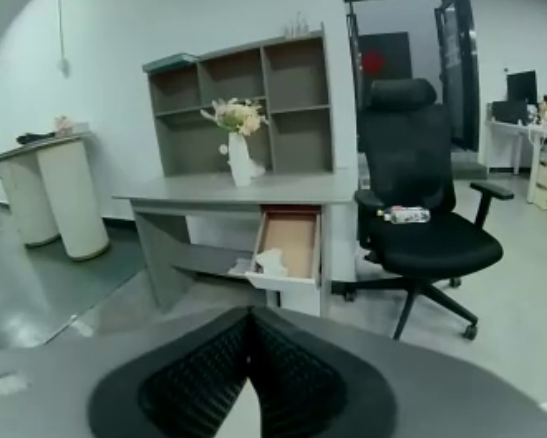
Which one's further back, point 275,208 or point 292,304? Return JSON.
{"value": "point 292,304"}
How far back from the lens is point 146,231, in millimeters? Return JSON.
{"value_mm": 1114}
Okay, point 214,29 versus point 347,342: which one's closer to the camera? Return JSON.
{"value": "point 347,342"}
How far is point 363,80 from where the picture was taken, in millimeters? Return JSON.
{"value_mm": 3252}
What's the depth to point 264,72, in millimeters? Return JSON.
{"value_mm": 889}
